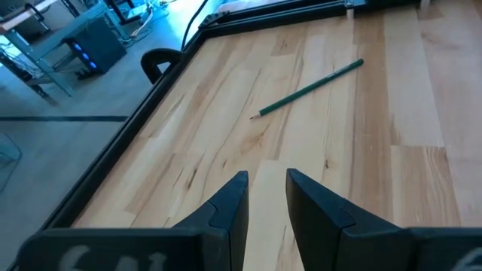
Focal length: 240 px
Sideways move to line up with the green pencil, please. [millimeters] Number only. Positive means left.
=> -51
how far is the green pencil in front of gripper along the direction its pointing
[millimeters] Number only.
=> 235
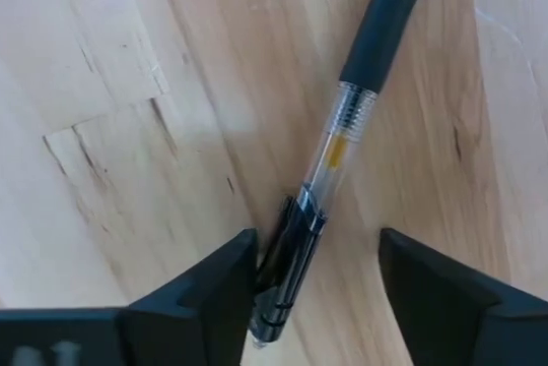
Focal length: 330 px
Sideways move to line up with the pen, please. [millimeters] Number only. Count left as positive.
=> 5
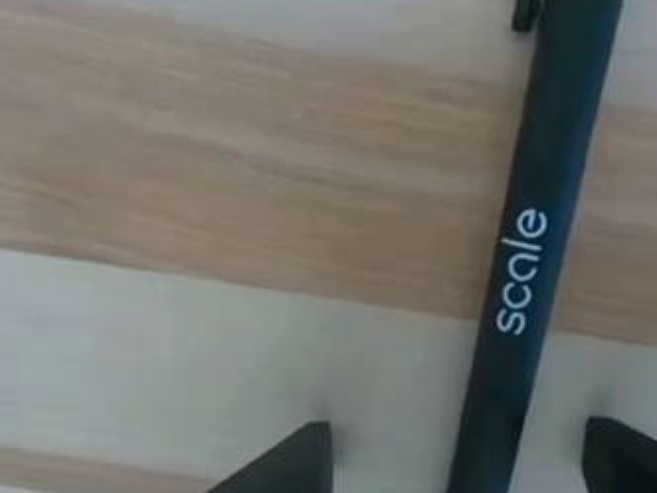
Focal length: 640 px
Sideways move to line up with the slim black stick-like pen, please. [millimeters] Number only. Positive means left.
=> -13
